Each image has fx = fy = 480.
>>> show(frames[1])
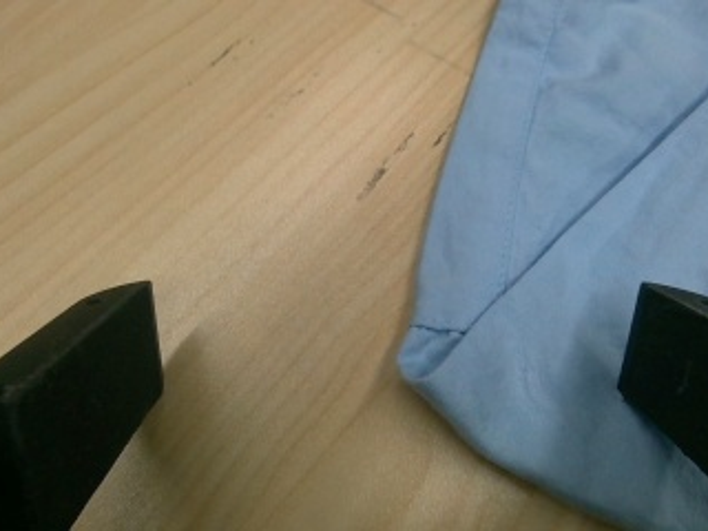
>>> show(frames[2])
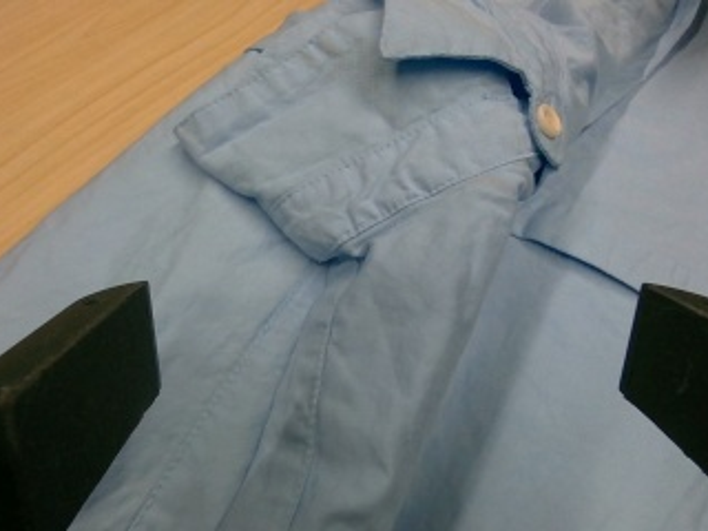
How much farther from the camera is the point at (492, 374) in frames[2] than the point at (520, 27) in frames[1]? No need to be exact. 2 centimeters
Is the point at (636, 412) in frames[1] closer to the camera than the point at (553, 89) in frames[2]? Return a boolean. true
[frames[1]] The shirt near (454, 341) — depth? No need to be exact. roughly 9 centimeters
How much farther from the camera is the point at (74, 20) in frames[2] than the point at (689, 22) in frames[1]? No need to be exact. 14 centimeters
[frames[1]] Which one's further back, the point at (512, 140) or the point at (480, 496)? the point at (512, 140)
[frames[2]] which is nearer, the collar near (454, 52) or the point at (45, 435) the point at (45, 435)
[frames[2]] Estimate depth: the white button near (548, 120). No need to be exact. roughly 16 centimeters
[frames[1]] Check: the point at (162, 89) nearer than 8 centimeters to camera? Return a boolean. false
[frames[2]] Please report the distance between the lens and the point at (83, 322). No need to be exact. roughly 7 centimeters
